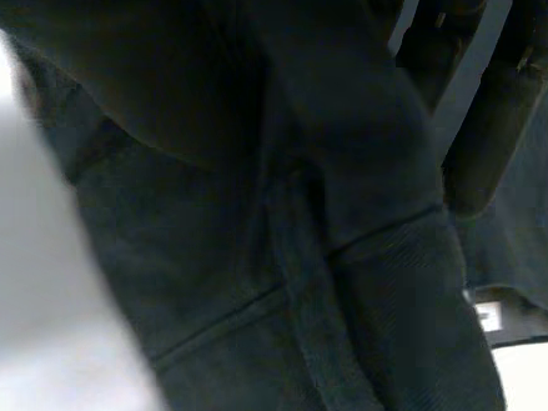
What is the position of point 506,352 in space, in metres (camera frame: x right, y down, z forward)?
(0.140, 0.089, 0.286)

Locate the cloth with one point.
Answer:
[292, 346]

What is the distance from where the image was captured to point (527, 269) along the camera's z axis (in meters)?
0.299

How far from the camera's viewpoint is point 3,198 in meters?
0.183

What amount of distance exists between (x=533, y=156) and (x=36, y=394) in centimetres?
32.4

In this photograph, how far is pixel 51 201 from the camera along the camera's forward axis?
189 mm

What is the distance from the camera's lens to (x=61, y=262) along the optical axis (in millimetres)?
187

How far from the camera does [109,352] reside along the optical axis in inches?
7.45

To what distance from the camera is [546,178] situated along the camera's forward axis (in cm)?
33.7

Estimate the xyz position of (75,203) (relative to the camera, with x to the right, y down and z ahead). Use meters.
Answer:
(-0.073, -0.001, 0.188)

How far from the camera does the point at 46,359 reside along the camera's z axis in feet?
0.593

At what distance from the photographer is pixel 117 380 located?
0.189m

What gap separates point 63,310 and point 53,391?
0.093 ft
